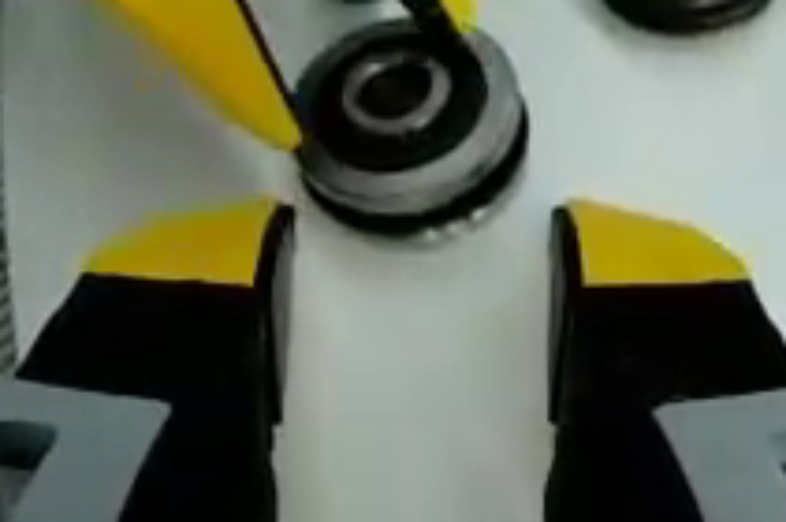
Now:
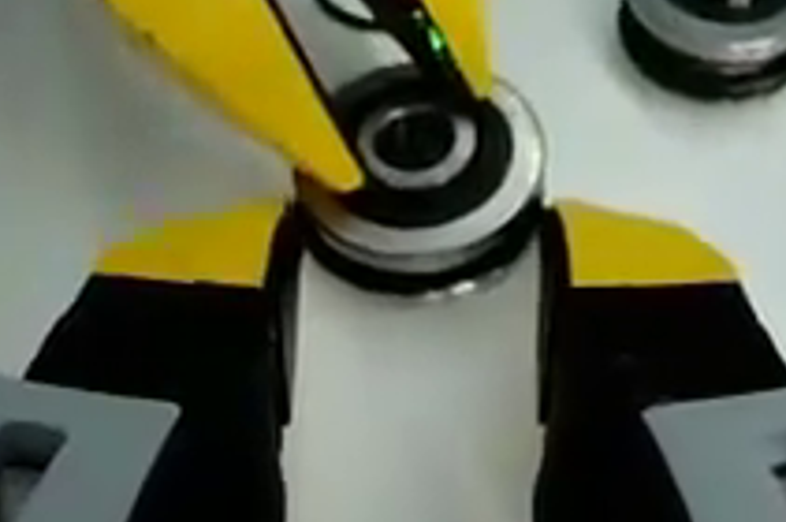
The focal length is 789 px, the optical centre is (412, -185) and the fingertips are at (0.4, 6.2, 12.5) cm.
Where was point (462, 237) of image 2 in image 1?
[444, 176]
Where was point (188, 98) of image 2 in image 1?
[153, 56]
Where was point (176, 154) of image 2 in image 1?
[185, 137]
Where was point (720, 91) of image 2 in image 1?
[691, 24]
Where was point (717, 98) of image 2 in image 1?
[688, 31]
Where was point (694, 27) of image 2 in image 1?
out of view
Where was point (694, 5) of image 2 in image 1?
out of view
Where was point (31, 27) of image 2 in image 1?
[47, 30]
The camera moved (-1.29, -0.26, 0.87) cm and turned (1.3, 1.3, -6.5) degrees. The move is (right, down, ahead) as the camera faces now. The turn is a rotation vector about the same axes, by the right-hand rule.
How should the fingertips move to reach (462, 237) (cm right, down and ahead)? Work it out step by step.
Same point in image 1: (444, 176)
Lens distortion: too large to triangulate
Depth by eye: about 10.7 cm
Right of the camera: about 0.8 cm
Down from the camera: about 6.4 cm
From the fingertips = (right, down, depth) - fingertips = (0.8, 6.4, 10.7) - (0.4, 6.2, 12.5) = (0.4, 0.2, -1.8) cm
If I closed now, would that point be between the fingertips? yes
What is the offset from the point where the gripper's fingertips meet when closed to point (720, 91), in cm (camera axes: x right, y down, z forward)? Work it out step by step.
Same point in image 1: (691, 24)
Lens distortion: too large to triangulate
Depth by eye: about 13.8 cm
Right of the camera: about 6.0 cm
Down from the camera: about 5.3 cm
From the fingertips = (right, down, depth) - fingertips = (6.0, 5.3, 13.8) - (0.4, 6.2, 12.5) = (5.6, -0.9, 1.3) cm
If I closed now, would that point be between the fingertips? no
